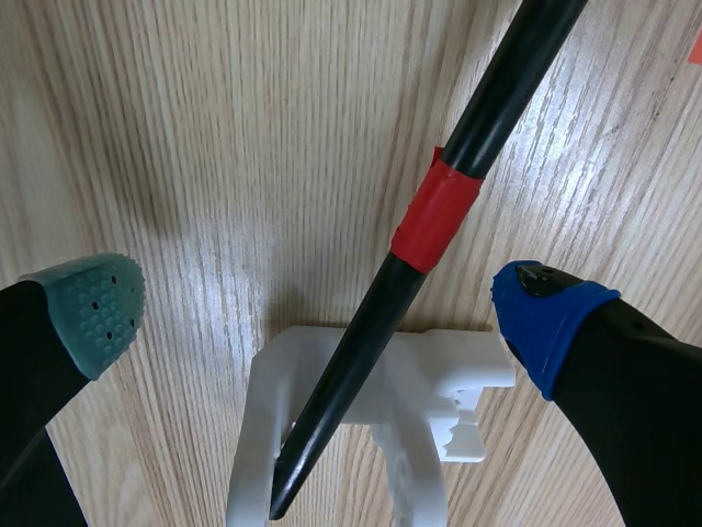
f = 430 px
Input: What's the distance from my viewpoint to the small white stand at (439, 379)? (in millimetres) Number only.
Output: 137
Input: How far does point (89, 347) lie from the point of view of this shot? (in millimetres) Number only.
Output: 90
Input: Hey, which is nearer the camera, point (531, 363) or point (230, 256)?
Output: point (531, 363)
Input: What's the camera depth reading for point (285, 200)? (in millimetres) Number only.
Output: 125
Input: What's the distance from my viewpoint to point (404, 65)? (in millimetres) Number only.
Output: 107
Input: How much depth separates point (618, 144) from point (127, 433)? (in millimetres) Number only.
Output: 59
